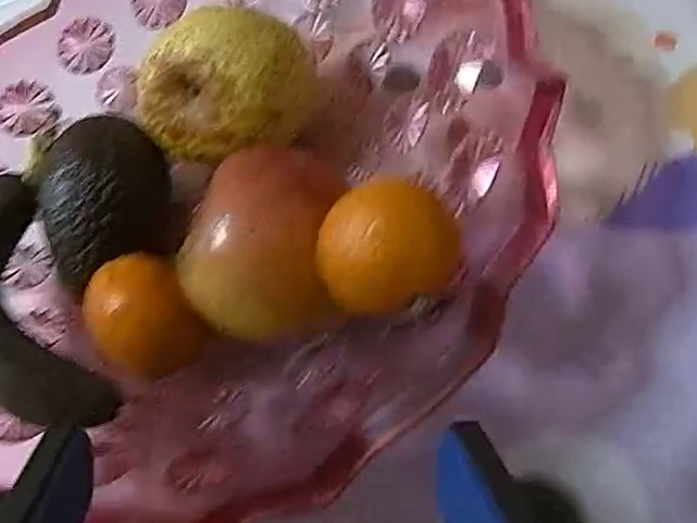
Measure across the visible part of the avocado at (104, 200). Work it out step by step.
True span ≈ 5.5 cm
Endpoints: (42, 219), (171, 180)
Apparent span = √((171 - 42)² + (219 - 180)²) = 135 px
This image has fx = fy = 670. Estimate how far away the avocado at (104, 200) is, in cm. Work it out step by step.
Distance = focal length × true span / apparent span = 670 × 5.5 / 135 = 27.3 cm
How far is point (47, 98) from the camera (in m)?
0.31
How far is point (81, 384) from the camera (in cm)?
21.8
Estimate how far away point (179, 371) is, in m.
0.24
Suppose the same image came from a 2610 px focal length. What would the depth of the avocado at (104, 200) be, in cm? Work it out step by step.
Distance = focal length × true span / apparent span = 2610 × 5.5 / 135 = 106.3 cm
